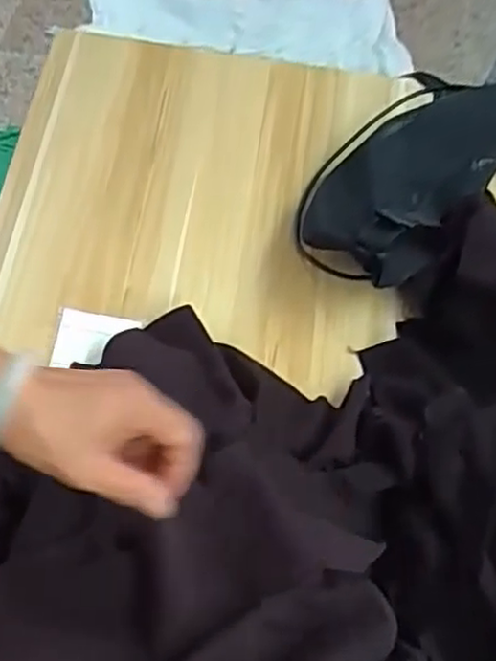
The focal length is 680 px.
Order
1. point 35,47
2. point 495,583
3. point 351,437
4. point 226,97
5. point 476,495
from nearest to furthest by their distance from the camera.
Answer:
point 495,583 → point 476,495 → point 351,437 → point 226,97 → point 35,47

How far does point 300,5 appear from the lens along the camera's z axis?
216.8cm

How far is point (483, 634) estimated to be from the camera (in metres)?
0.47

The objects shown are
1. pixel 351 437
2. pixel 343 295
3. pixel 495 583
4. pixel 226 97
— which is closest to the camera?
pixel 495 583

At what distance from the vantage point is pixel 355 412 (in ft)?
2.04

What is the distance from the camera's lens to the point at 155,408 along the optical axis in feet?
1.23

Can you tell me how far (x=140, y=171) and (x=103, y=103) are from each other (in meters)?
0.10

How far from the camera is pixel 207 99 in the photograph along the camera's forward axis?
0.81m

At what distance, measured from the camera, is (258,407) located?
1.955 feet

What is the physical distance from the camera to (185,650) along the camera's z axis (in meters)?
0.36

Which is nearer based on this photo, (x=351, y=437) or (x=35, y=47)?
(x=351, y=437)

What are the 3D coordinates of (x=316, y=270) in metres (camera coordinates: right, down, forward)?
(0.064, -0.055, 0.715)

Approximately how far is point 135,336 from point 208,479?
19.1 cm

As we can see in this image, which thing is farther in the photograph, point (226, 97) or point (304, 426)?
point (226, 97)

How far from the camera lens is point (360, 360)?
26.32 inches

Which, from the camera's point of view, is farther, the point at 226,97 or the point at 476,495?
the point at 226,97

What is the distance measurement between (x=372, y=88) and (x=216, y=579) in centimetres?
62.4

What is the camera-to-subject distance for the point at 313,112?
0.82 metres

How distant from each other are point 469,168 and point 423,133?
0.07 meters

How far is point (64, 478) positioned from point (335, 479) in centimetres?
28.2

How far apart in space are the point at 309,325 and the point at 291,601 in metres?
0.34

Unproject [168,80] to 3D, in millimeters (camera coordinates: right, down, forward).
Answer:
(-95, -277, 820)

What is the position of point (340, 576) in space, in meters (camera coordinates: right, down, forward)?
(0.054, 0.146, 0.399)
